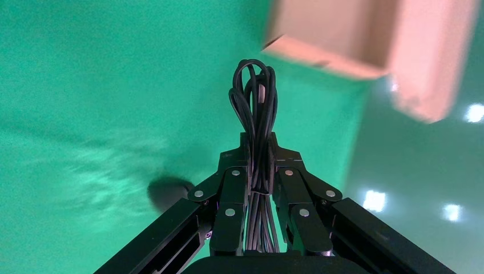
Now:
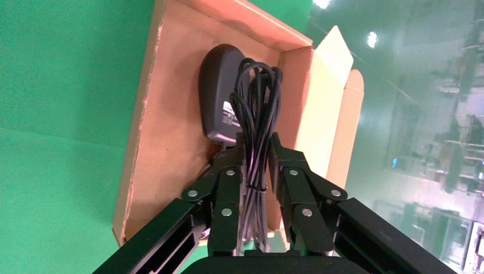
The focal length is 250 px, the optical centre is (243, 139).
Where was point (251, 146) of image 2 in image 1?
on the gripper
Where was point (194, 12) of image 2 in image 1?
out of view
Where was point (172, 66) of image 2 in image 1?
out of view
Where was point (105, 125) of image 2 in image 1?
out of view
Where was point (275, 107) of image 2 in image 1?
moved
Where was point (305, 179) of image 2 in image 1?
on the gripper
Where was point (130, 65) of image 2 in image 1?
out of view
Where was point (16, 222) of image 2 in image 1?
[222, 24]
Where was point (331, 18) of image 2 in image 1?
out of view
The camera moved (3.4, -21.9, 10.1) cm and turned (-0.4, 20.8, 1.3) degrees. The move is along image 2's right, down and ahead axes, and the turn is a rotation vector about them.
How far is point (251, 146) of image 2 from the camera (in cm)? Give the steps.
Match in image 1: it moves with the camera, so can't triangulate
Depth: about 14.1 cm
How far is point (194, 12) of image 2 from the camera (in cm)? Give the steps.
Match in image 1: out of view, so can't triangulate
Depth: about 25.4 cm
